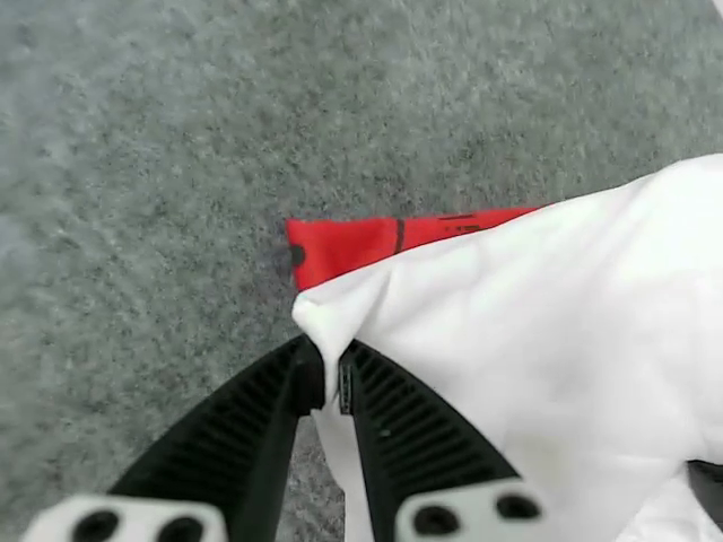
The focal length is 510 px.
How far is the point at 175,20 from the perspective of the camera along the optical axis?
0.758 ft

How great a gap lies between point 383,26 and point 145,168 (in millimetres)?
141

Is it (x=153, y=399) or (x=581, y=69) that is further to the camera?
(x=581, y=69)

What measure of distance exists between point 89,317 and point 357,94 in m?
0.158

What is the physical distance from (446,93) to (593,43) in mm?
108

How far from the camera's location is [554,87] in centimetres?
28.9

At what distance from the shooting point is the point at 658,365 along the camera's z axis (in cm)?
17.4

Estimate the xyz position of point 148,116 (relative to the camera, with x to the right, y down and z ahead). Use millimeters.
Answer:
(-85, -63, 220)

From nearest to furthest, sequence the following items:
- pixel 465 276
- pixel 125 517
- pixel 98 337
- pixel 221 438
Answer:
1. pixel 125 517
2. pixel 221 438
3. pixel 465 276
4. pixel 98 337

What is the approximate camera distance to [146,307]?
0.682 ft

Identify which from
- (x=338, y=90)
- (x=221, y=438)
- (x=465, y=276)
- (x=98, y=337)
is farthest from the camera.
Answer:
(x=338, y=90)

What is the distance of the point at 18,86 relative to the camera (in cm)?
20.8

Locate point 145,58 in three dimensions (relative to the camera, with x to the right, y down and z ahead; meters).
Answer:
(-0.088, -0.089, 0.224)

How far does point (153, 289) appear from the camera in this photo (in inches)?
8.26

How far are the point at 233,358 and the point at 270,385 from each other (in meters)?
0.114

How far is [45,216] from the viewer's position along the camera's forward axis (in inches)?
7.96

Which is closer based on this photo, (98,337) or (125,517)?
(125,517)

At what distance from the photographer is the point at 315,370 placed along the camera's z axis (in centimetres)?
11.4

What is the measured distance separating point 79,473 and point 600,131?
0.998 ft

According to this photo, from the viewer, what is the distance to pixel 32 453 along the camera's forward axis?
0.187 m

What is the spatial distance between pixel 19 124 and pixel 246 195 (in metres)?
0.092

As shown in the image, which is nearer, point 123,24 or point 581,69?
point 123,24

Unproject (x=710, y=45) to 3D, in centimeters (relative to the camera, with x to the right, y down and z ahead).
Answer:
(23.8, -14.3, 33.5)
